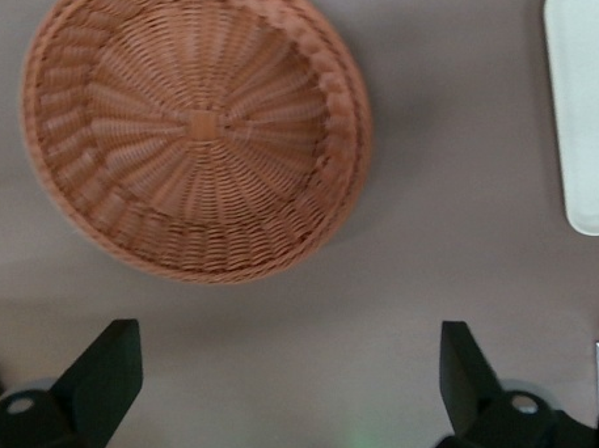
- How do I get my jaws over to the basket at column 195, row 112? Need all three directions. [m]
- Left: 0.109 m, up: 0.051 m and forward: 0.308 m
